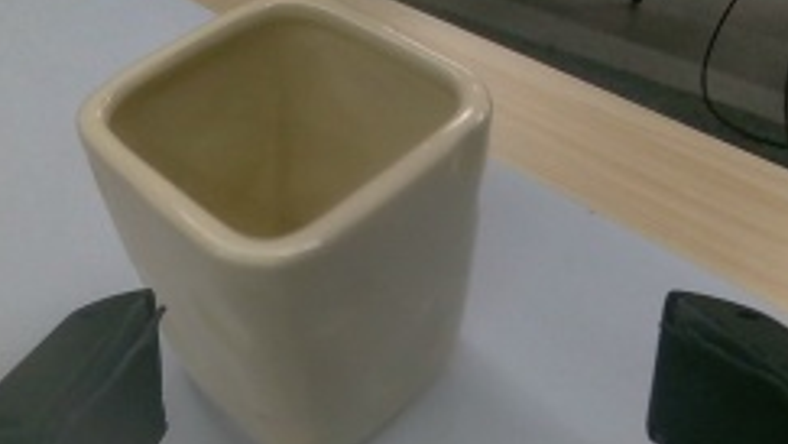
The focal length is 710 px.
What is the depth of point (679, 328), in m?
0.090
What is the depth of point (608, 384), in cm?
23.5
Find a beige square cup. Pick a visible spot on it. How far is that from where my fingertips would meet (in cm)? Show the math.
Where the fingertips would meet: pixel (398, 328), depth ≈ 11.2 cm
Beige square cup: pixel (283, 140), depth ≈ 22.7 cm
Forward = object depth − fingertip depth = 22.7 − 11.2 = 11.5 cm
Right of the fingertips ≈ -2.8 cm
Down from the fingertips ≈ -5.4 cm
Total distance = √(forward² + right² + down²) = √(11.5² + (-2.8)² + (-5.4)²) = 13.0 cm
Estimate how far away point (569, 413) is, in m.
0.229
